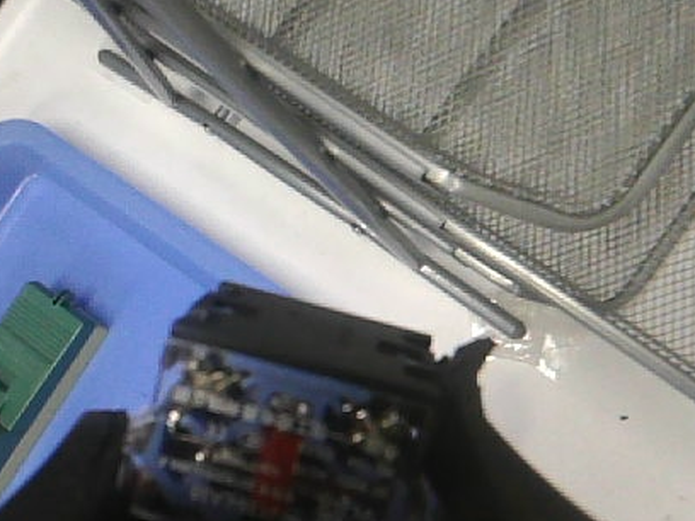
is the green block at (2, 395) closer than 40 in to the camera
Reply YES or NO.
YES
is point (590, 450) closer than 21 in to the camera
Reply YES or NO.
YES
is the rack at (494, 53) closer than 6 in to the camera
Reply YES or NO.
NO
is point (155, 235) closer than 9 in to the camera
Reply YES or NO.
NO
is point (183, 479) closer than 2 in to the camera
Reply YES or NO.
NO
is point (249, 177) closer than 10 in to the camera
Reply YES or NO.
NO
Tell me how far into the scene point (614, 74) sits, measured from the camera. [inches]
10.7 in
